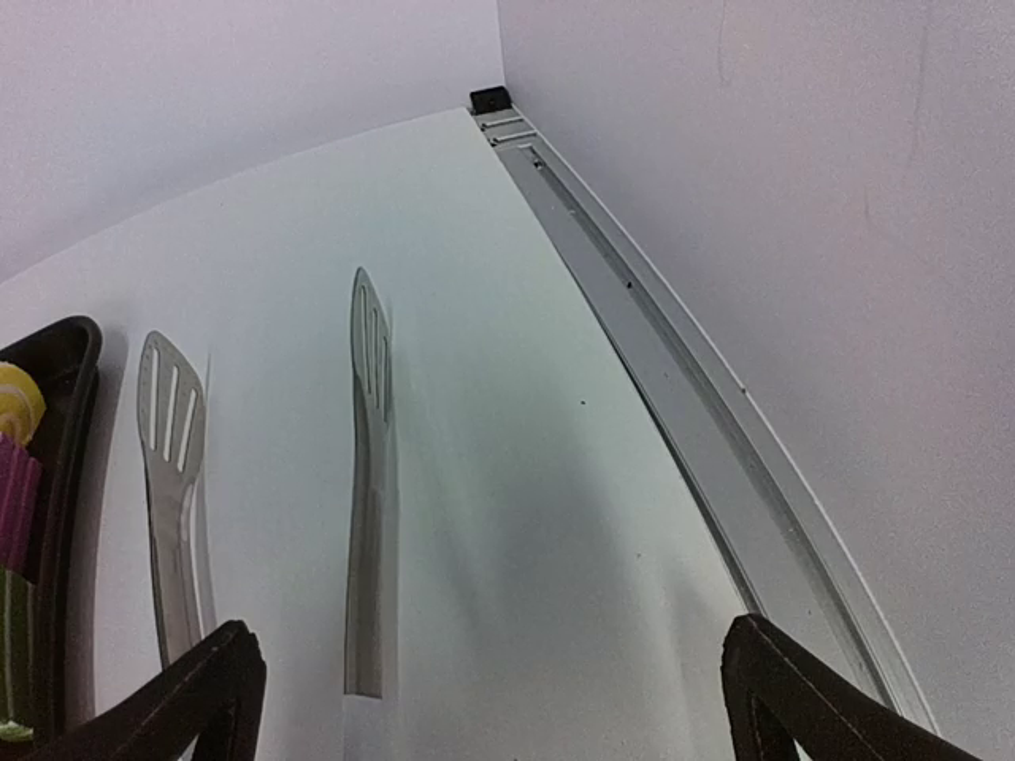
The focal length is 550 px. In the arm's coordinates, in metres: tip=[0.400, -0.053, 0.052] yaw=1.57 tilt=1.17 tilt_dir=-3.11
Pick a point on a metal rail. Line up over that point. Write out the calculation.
Metal rail: pixel (682, 397)
Spot straight below the gripper: (513, 695)
Gap right in the image ~ 0.070 m
Gap up in the image ~ 0.108 m
Image right, in the arm's axes = (cos(yaw), sin(yaw)) = (cos(1.57), sin(1.57)) = (0.001, 1.000)
Image up, in the arm's axes = (-sin(yaw), cos(yaw)) = (-1.000, 0.001)
Move = gap right * image right + gap up * image up = 0.070 * (0.001, 1.000) + 0.108 * (-1.000, 0.001) = (-0.108, 0.070) m
New position = tip + move = (0.400, -0.053) + (-0.108, 0.070) = (0.292, 0.017) m
Distance to move = sqrt((-0.108)**2 + 0.070**2) = 0.129 m
Lined up already (within 0.02 m)? 0.129 >= 0.02, so no
